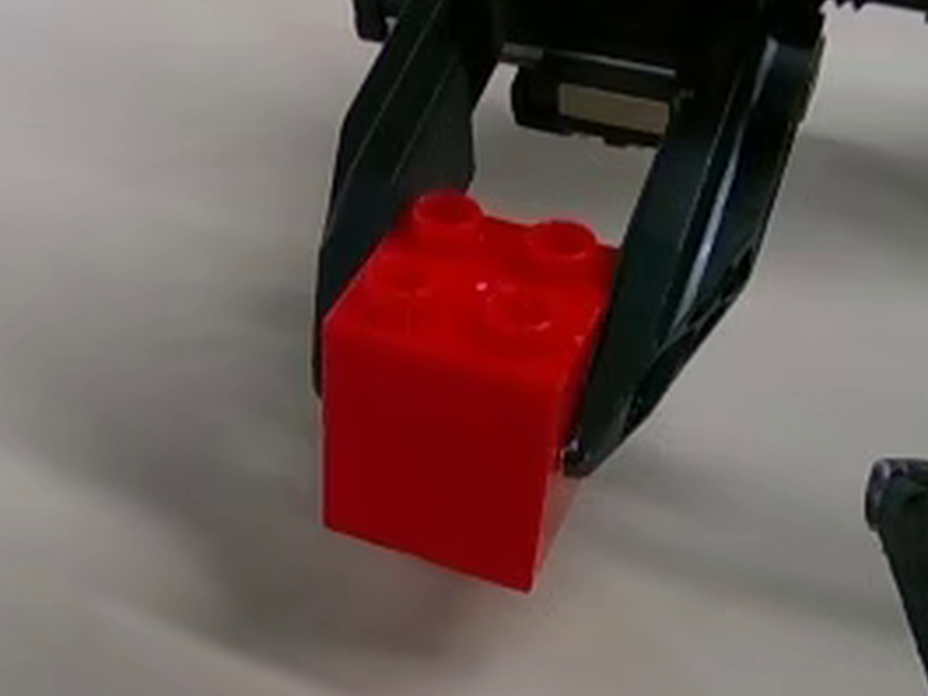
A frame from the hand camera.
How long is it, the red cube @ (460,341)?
approx. 4.8 cm
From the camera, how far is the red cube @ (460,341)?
approx. 17.2 cm
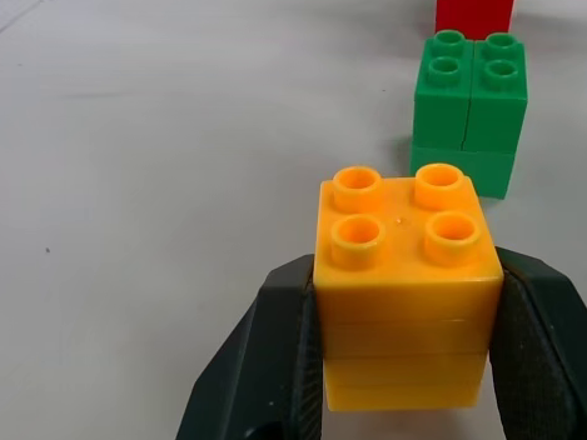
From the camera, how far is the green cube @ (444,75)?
approx. 14.3 cm
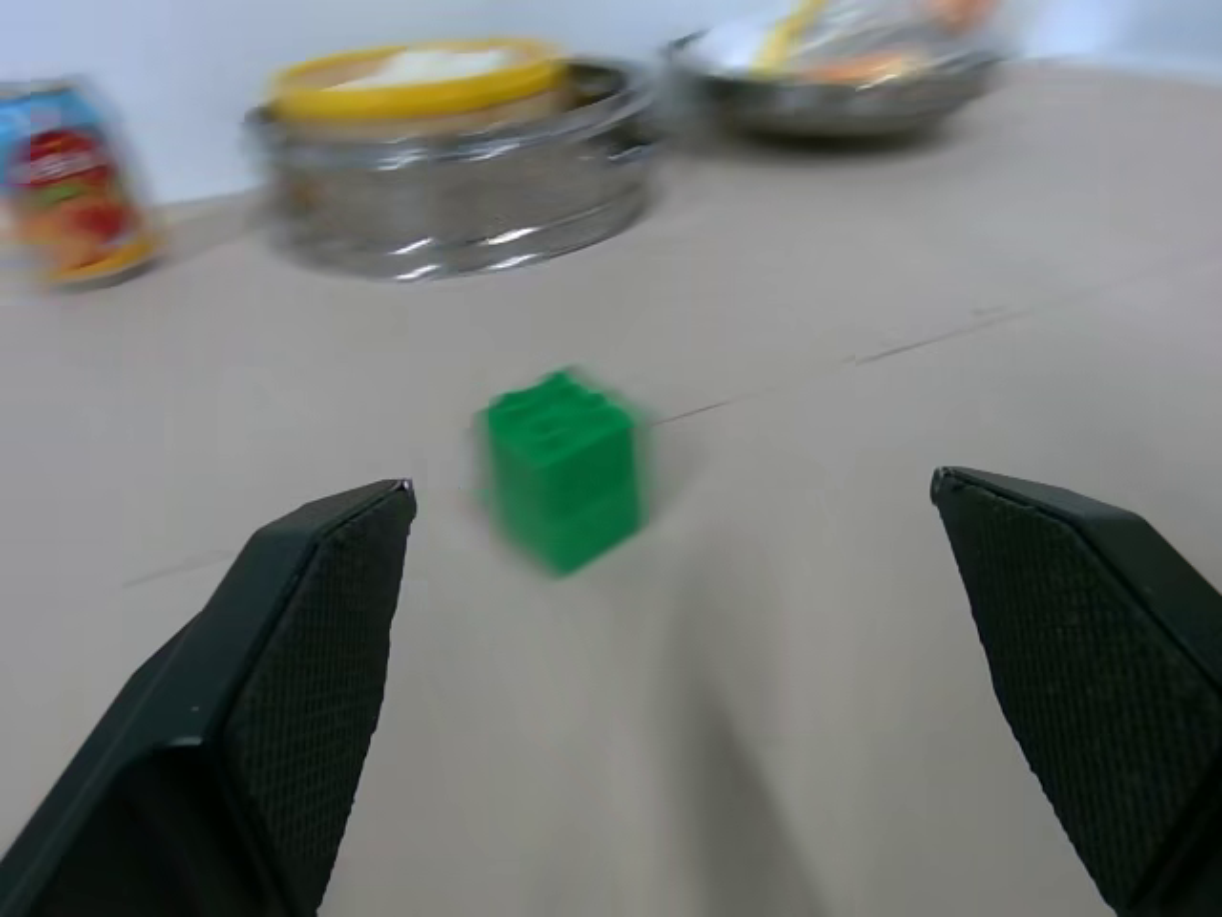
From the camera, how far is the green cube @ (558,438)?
approx. 18.6 cm
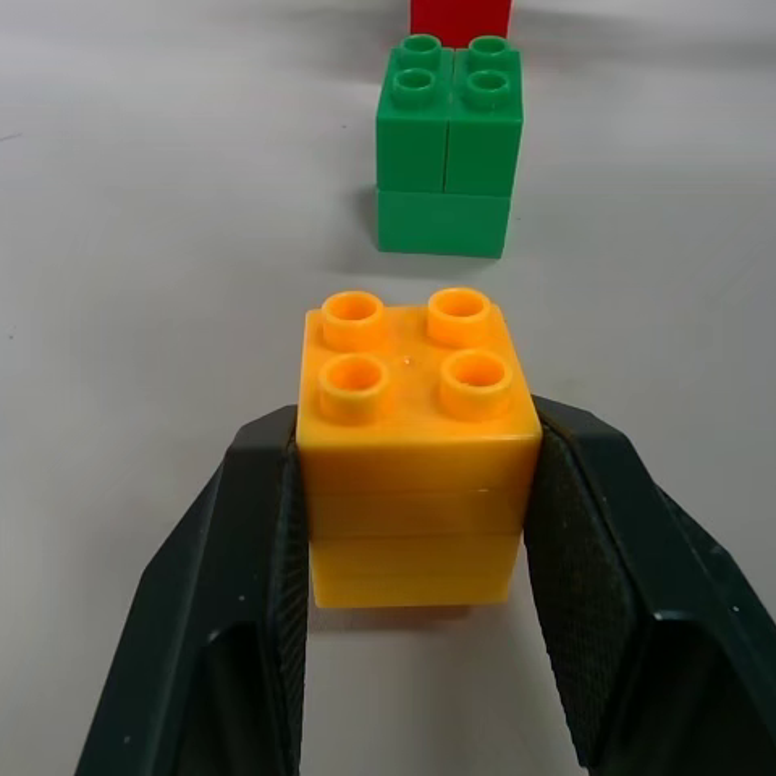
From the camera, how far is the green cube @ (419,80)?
approx. 14.9 cm
